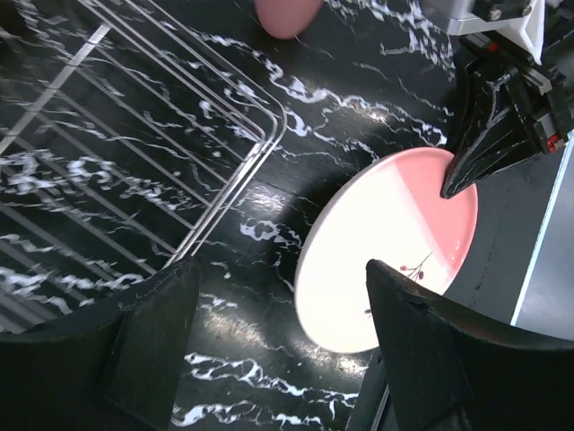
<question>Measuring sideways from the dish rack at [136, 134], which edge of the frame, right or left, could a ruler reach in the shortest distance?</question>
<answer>Left</answer>
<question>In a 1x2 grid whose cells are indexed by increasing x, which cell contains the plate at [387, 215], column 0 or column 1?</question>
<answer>Column 1</answer>
